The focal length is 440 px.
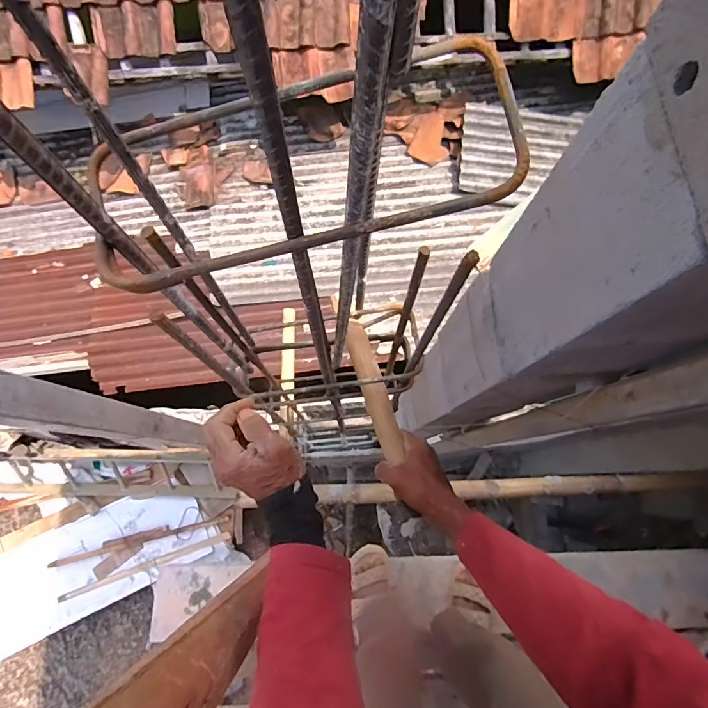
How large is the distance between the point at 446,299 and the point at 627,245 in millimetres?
180

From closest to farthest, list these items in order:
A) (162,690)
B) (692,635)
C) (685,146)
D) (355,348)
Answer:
(685,146) < (162,690) < (355,348) < (692,635)

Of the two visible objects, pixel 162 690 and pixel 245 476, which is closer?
pixel 162 690

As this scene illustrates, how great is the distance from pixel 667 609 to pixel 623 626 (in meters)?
1.03

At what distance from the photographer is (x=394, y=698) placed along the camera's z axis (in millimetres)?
623

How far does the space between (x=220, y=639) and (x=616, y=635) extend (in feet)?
1.13

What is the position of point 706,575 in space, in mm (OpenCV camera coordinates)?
(923, 579, 1127)

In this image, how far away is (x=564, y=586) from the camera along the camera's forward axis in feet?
1.38

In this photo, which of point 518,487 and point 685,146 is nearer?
point 685,146

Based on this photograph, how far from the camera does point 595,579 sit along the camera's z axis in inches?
44.79

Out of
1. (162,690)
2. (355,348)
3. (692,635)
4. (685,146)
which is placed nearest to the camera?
(685,146)

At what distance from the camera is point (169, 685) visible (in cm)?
30.0

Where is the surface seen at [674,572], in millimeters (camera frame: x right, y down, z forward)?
(847, 575, 1139)

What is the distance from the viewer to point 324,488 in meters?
1.37

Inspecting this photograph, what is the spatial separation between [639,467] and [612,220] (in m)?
2.27

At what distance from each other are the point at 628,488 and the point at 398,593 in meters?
0.81

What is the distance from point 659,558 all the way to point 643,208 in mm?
1348

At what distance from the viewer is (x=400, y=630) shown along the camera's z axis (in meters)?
1.11

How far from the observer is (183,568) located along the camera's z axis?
4.087 feet

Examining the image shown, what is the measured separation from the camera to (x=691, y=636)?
3.580 ft

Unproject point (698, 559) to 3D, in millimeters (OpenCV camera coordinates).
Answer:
(908, 541, 1135)

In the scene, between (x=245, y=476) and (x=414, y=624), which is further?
(x=414, y=624)

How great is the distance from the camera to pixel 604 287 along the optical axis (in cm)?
20.2
